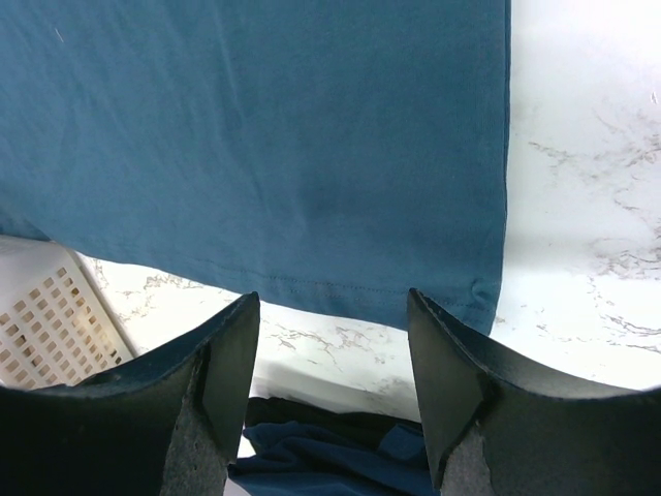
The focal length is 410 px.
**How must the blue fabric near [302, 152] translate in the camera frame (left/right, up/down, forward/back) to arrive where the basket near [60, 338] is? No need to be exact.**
21 cm left, 12 cm down and 14 cm forward.

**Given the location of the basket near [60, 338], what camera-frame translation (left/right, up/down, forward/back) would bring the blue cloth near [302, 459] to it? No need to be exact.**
20 cm left, 6 cm up and 7 cm forward.

